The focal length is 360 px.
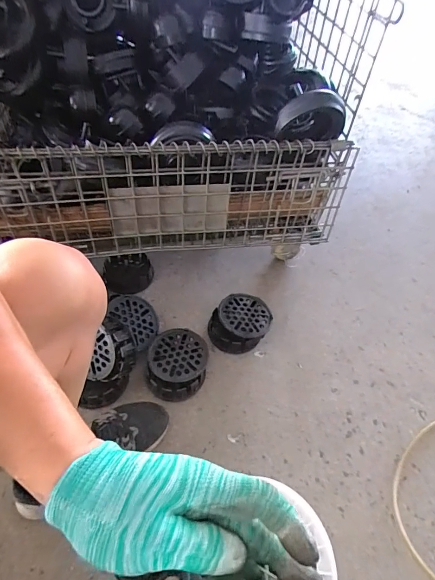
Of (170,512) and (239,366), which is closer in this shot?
(170,512)

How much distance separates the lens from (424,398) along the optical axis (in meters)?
0.82

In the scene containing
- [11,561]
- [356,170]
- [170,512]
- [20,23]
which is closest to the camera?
[170,512]

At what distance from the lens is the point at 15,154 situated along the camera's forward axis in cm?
60.9

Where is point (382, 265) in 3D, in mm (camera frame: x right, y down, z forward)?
(491, -74, 1077)

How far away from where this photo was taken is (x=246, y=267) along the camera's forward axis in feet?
3.42

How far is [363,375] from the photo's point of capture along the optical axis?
84.9 centimetres

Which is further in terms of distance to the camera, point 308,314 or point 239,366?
point 308,314

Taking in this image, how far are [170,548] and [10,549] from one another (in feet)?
1.92

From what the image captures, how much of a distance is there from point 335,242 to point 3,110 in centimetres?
94.0

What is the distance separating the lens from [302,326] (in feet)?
3.11

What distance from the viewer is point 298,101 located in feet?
2.13

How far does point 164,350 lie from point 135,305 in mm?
130

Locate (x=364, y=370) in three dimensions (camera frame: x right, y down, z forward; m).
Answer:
(0.348, 0.192, 0.856)

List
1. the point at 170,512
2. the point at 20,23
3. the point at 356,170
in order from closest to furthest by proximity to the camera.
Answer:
the point at 170,512
the point at 20,23
the point at 356,170

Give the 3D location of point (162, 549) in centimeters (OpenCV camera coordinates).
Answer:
(-3.2, 14.8, 20.6)

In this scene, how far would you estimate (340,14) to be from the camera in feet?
2.35

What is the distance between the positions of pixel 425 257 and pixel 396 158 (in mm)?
519

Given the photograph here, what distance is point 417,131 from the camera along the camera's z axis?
155.0 centimetres

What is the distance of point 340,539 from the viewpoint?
2.107 ft

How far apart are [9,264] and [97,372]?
455 millimetres

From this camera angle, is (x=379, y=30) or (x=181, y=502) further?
(x=379, y=30)

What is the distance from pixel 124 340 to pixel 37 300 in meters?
0.41
